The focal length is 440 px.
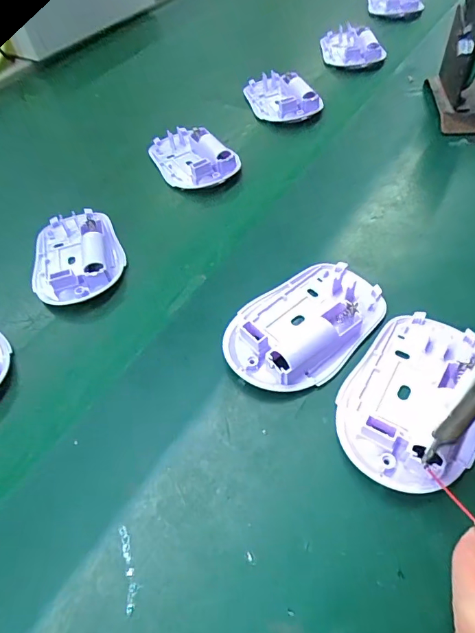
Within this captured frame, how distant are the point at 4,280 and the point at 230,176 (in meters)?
0.66

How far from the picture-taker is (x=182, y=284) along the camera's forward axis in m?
0.29

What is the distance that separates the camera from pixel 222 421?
217 millimetres

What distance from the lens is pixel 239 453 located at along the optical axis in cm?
20.7

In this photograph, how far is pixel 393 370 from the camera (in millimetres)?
224

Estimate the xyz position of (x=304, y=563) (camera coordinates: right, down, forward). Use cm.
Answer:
(2.7, 10.0, 17.7)

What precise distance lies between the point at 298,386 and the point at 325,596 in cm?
8.9

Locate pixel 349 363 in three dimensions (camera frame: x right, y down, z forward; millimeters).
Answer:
(58, 25, 229)

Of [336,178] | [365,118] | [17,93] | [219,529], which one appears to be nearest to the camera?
[219,529]

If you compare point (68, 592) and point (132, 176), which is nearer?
point (68, 592)

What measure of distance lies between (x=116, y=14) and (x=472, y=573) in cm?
78.7

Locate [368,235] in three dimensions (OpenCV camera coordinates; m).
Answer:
(0.097, -0.060, 0.322)

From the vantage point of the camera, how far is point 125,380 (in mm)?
235

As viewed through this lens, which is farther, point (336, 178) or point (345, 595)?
point (336, 178)

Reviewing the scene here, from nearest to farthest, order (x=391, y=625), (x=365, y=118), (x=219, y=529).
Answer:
(x=391, y=625) < (x=219, y=529) < (x=365, y=118)

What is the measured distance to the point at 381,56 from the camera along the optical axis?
0.43 meters

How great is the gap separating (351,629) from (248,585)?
4.1cm

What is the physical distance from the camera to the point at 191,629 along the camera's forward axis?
167 mm

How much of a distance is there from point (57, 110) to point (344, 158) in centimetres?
42.1

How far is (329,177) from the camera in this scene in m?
0.34

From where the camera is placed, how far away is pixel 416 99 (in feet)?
1.27

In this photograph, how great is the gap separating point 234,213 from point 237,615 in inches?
9.86

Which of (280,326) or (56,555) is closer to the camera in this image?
(56,555)
